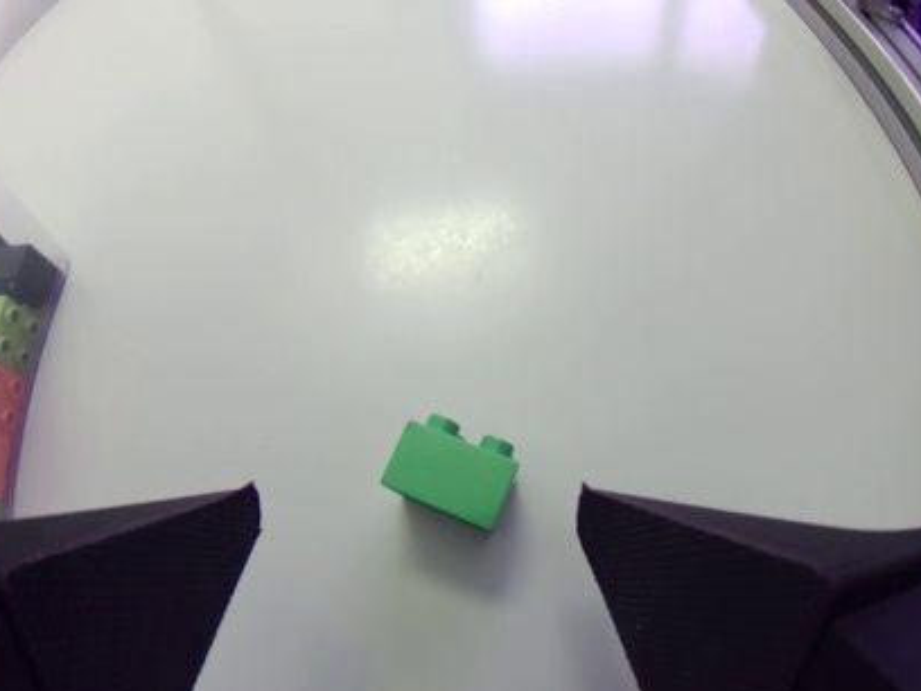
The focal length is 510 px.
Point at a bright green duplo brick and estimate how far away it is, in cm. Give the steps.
Position in the image: (454, 473)
Endpoints: (396, 445), (509, 492)
Apparent size = sqrt((509 - 396)^2 + (492 - 445)^2) = 122 px
Physical size ≈ 3.2 cm
Distance from the camera = focal length * physical size / apparent size = 510 * 3.2 / 122 = 13.4 cm
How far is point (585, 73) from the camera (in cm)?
21.2
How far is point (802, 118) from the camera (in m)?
0.19
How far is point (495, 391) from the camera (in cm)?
16.7
